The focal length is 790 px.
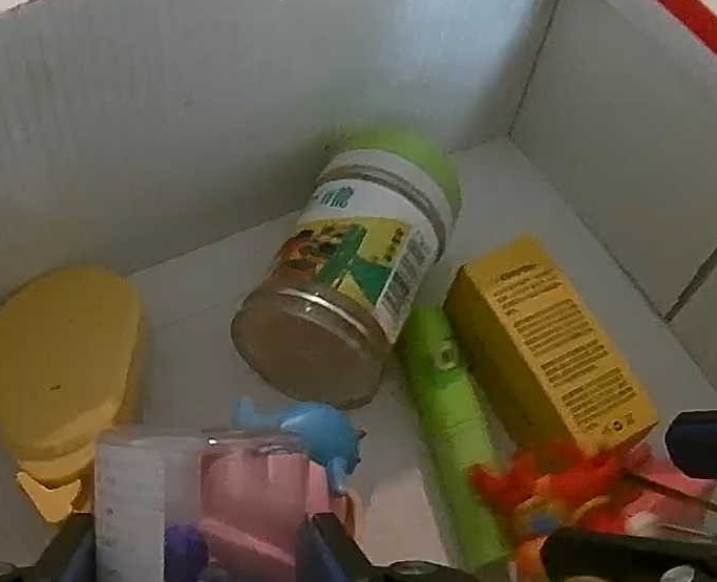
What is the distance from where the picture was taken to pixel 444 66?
26.7 cm

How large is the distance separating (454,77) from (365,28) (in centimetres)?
5.3

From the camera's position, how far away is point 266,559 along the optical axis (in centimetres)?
12.6

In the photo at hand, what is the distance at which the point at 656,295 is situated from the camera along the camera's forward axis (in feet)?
0.928

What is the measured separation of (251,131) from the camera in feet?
0.770

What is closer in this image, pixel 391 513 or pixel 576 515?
pixel 576 515

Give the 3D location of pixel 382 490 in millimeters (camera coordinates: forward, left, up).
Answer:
(226, -8, -58)

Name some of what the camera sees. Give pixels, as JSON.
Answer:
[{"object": "clear plastic measuring cup", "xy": [196, 569]}]

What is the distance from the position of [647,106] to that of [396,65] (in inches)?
3.45

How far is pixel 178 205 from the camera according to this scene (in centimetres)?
23.9

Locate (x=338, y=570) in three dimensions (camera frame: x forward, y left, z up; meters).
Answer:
(0.109, 0.002, -0.040)

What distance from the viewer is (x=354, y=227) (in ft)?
0.727

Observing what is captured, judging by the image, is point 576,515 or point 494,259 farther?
point 494,259

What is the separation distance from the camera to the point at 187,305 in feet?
0.814

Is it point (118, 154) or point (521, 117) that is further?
point (521, 117)

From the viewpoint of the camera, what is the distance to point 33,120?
0.599 ft

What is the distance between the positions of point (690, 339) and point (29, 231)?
0.229 m

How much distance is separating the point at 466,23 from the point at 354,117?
0.051 m
